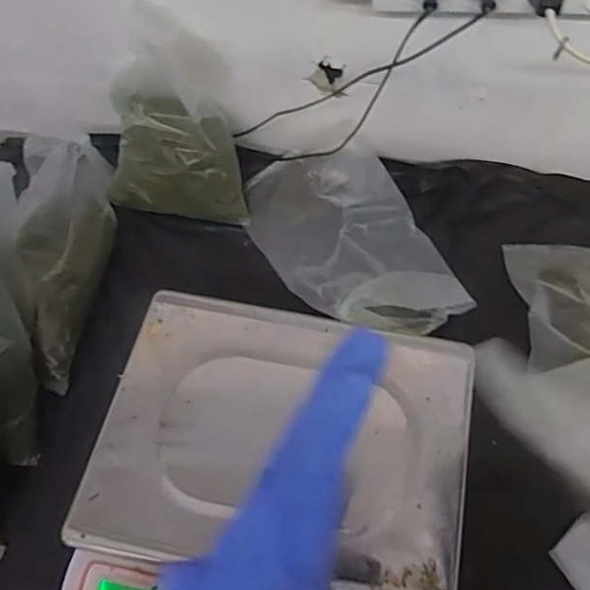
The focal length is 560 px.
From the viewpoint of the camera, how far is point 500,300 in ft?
2.143

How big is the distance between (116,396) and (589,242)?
0.584 metres

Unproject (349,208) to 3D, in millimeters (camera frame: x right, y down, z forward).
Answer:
(73, -114, 726)

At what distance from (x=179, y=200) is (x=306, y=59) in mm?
232

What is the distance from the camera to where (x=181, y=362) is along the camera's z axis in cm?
55.2

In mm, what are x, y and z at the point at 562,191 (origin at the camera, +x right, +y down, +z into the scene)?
(361, -140, 716)

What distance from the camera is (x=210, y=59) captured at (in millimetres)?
632

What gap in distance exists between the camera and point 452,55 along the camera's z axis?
0.579 metres

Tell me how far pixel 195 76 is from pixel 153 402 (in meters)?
0.358

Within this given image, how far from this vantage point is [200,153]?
0.679 metres

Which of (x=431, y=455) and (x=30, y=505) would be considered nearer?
(x=431, y=455)

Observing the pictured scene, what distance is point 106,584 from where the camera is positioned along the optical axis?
514 millimetres

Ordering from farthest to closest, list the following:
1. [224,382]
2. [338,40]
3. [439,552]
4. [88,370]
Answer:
[88,370] → [338,40] → [224,382] → [439,552]

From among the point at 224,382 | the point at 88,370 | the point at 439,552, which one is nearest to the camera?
the point at 439,552

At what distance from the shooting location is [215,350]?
55.2 centimetres

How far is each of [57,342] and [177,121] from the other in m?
0.282

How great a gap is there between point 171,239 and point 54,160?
0.513ft

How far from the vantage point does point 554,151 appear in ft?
2.252

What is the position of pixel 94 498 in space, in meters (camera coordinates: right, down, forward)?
(-0.165, 0.168, 0.510)

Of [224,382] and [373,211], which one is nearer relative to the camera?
[224,382]

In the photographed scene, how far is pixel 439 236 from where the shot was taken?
70.5cm

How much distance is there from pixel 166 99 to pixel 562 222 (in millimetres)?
522

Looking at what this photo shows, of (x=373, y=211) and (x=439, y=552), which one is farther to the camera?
(x=373, y=211)
